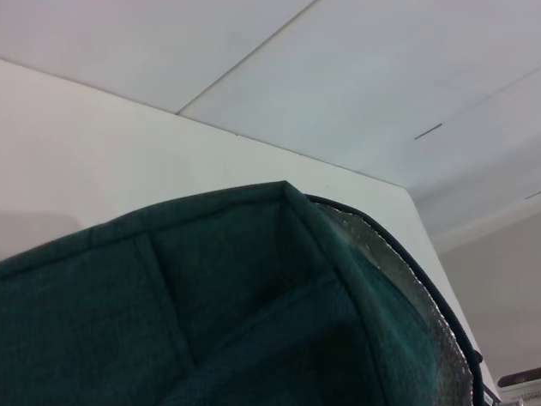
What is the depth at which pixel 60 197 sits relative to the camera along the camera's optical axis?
0.37 m

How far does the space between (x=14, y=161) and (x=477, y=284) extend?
56.80 inches

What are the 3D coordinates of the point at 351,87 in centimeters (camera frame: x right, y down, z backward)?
(8.7, -12.5, -56.8)

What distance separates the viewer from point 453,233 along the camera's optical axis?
1.42 m

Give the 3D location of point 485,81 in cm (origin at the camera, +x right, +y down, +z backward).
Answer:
(25.9, -14.6, -64.1)

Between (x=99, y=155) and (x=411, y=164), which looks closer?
(x=99, y=155)

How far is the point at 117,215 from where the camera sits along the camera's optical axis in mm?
402

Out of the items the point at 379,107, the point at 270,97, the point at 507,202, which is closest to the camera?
the point at 270,97

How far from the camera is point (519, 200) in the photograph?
1.28 metres

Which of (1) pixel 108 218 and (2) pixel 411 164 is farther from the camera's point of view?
(2) pixel 411 164

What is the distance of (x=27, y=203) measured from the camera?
0.35m

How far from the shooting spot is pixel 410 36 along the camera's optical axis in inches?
19.98

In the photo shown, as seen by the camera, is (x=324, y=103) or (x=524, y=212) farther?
(x=524, y=212)

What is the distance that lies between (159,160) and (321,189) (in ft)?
0.96

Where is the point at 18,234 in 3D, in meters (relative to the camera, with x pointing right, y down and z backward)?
(-0.159, 0.020, -0.331)

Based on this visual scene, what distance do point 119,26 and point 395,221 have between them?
1.979 ft

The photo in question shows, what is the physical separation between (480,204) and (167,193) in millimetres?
948

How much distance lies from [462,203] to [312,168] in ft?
1.92

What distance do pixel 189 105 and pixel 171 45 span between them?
0.09 m

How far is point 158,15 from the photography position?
388mm

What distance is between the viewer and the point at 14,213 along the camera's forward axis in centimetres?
33.5

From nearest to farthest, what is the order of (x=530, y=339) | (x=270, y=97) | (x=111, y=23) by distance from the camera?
(x=111, y=23)
(x=270, y=97)
(x=530, y=339)

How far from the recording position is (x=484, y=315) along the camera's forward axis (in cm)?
151.9
